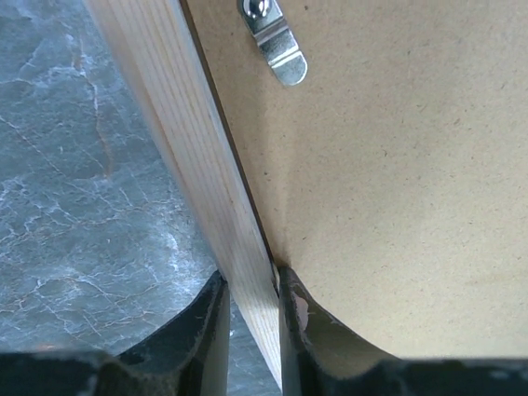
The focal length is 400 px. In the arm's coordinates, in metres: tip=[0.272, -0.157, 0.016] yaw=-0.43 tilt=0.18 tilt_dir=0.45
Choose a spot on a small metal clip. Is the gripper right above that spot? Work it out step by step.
Small metal clip: pixel (274, 42)
Going straight down, the gripper lands at: (251, 254)
Gap right in the image ≈ 0.007 m
Gap up in the image ≈ 0.079 m
Image right, in the arm's axes = (cos(yaw), sin(yaw)) = (cos(-0.43), sin(-0.43)) = (0.909, -0.417)
Image up, in the arm's axes = (-sin(yaw), cos(yaw)) = (0.417, 0.909)
Move = gap right * image right + gap up * image up = 0.007 * (0.909, -0.417) + 0.079 * (0.417, 0.909) = (0.039, 0.069) m
Target = tip + move = (0.272, -0.157) + (0.039, 0.069) = (0.311, -0.088) m
Distance to move = sqrt(0.039^2 + 0.069^2) = 0.079 m
Lined up (within 0.02 m)? 0.079 >= 0.02, so no
